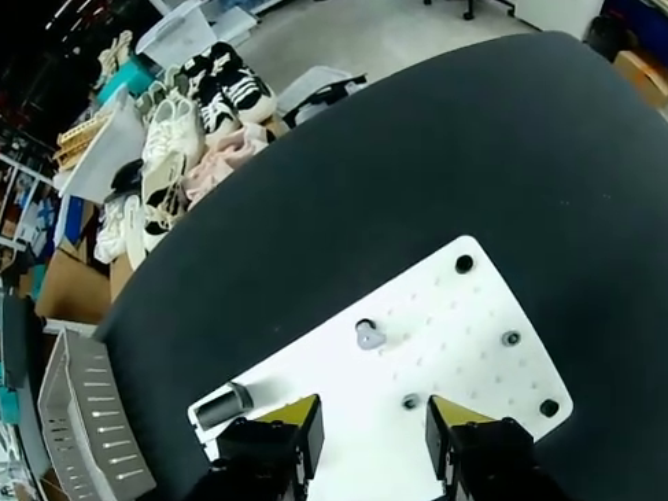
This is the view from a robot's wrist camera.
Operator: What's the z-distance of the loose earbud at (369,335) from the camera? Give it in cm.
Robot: 16.2 centimetres
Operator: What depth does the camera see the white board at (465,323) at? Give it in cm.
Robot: 17.6 centimetres
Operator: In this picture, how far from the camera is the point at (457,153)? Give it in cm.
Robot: 22.4 centimetres
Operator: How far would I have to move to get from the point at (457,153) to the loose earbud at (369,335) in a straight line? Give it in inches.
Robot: 6.7 inches
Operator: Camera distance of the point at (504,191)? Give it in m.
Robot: 0.201 metres
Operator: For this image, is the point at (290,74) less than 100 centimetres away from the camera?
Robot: No
